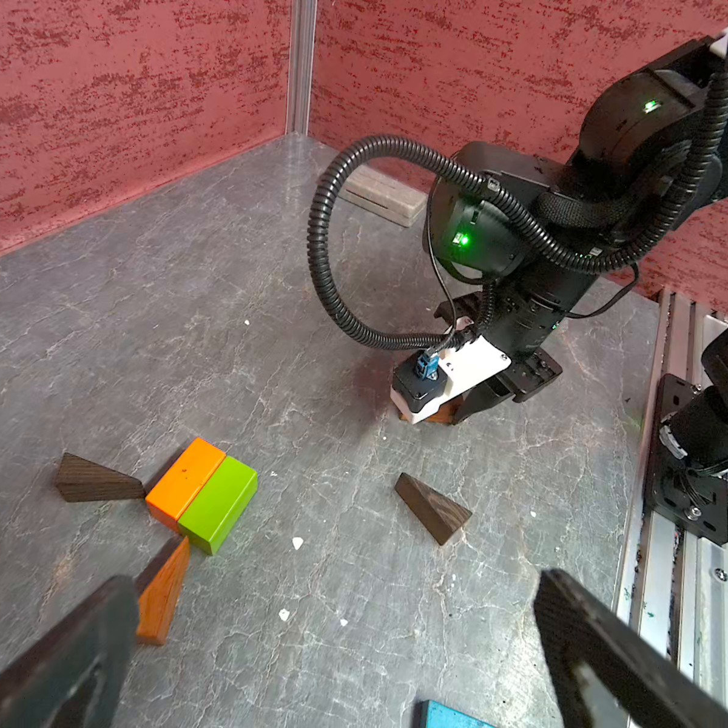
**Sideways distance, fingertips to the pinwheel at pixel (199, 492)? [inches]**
Left by 4.1 inches.

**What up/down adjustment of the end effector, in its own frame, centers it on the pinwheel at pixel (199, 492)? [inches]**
Down by 5.4 inches.

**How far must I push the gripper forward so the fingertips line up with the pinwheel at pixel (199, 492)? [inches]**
Roughly 6.9 inches.

